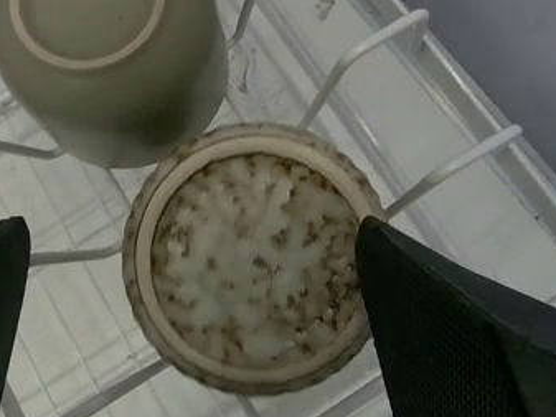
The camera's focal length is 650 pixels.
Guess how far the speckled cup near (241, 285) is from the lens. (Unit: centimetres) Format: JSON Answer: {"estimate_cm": 14.5}
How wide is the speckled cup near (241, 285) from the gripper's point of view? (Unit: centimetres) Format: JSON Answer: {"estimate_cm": 5.2}
